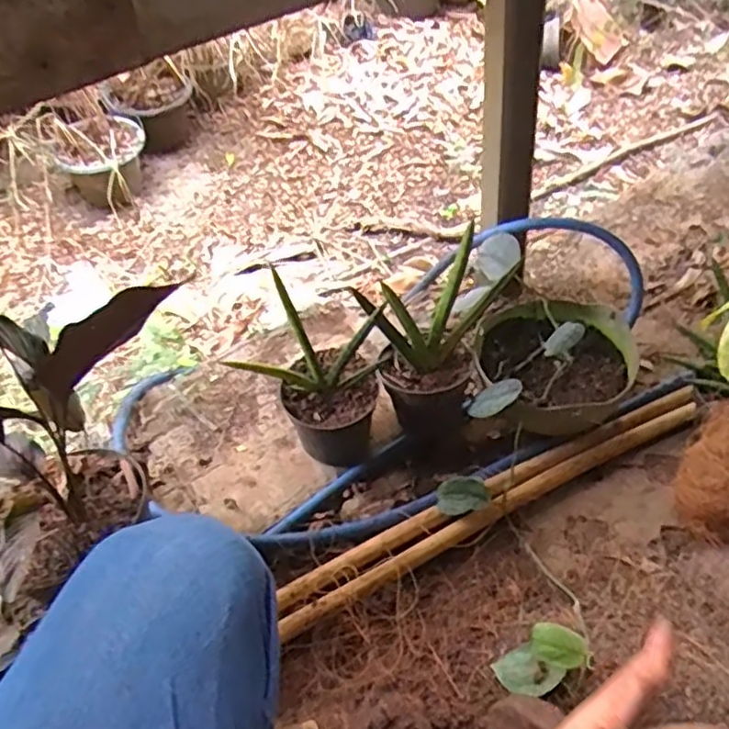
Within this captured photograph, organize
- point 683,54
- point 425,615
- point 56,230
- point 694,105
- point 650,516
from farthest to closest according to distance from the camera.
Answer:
1. point 683,54
2. point 694,105
3. point 56,230
4. point 650,516
5. point 425,615

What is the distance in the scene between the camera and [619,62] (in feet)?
7.861

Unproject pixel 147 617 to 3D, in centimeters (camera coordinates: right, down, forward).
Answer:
(-11.0, 12.9, 34.1)

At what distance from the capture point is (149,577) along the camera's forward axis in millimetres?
352

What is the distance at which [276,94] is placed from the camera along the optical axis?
2.375m

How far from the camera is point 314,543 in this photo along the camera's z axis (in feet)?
2.622

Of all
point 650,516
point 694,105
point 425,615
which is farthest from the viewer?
point 694,105

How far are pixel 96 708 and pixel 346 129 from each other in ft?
7.084

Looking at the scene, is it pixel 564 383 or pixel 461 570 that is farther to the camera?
pixel 564 383

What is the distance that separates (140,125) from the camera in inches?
82.96

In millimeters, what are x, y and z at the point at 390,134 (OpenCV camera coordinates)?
(87, -760, 2220)

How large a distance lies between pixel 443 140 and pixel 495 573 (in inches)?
67.45

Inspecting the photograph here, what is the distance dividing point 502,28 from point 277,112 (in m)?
1.666

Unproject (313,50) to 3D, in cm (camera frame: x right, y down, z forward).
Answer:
(-17.7, -109.5, 233.8)

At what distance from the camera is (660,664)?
0.993 feet

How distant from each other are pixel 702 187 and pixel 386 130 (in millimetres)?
1194

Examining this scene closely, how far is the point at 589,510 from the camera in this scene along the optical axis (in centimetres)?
81.1

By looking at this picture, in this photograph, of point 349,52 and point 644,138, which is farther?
point 349,52

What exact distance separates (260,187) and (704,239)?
1306mm

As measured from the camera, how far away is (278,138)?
88.32 inches

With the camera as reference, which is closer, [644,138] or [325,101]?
[644,138]

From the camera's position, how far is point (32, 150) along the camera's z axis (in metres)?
1.858

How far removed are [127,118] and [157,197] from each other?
24.7cm
